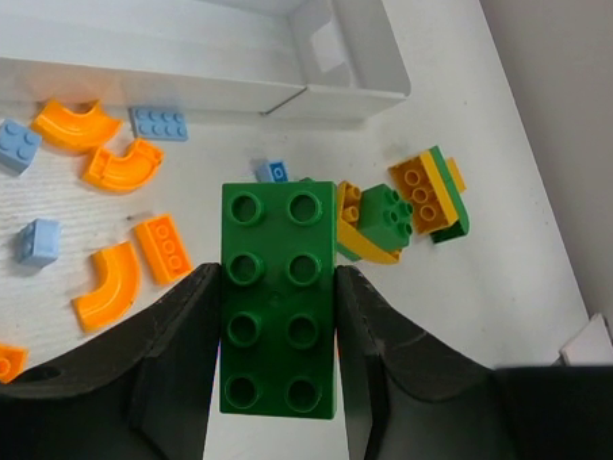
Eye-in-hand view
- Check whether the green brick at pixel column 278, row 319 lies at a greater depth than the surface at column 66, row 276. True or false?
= false
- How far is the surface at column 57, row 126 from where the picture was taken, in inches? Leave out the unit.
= 9.3
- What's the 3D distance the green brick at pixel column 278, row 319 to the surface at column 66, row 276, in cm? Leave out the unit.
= 12.9
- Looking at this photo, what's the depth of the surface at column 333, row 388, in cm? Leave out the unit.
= 13.8
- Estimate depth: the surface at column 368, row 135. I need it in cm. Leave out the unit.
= 43.6
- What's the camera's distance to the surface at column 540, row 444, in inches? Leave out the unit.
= 1.3
